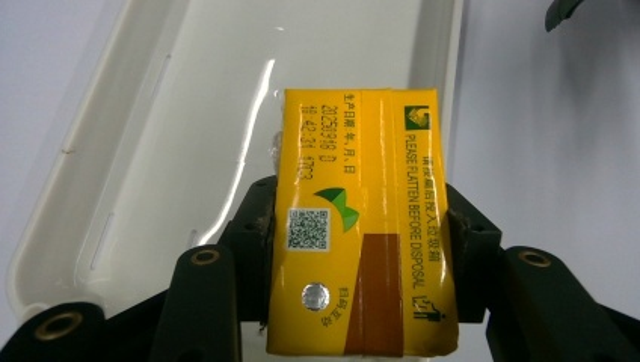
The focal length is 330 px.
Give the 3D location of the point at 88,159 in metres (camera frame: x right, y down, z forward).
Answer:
(-0.136, -0.013, 0.191)

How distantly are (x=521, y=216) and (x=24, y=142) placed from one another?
0.328m

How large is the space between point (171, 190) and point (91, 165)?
0.047m

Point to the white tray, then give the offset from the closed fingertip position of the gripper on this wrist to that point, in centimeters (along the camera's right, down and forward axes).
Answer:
(227, 91), offset (-7.3, -6.9, 11.1)

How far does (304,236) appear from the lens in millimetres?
78

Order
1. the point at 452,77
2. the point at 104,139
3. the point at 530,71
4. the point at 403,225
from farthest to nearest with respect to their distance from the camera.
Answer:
the point at 530,71
the point at 104,139
the point at 452,77
the point at 403,225

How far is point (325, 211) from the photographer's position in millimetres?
79

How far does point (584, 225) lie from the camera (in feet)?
0.643

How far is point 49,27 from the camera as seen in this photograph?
0.243 m

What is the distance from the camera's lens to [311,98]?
89mm

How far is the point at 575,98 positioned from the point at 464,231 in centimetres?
21.0

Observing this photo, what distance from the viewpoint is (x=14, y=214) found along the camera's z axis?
0.209m

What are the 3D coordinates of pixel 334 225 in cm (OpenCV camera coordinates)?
(0.3, 1.1, 7.8)

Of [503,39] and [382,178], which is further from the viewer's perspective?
[503,39]

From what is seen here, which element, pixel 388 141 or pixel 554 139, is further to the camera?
pixel 554 139

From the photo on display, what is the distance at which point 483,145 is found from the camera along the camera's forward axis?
0.688 ft

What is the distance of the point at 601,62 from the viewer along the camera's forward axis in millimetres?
222

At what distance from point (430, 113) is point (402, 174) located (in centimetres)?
1.9
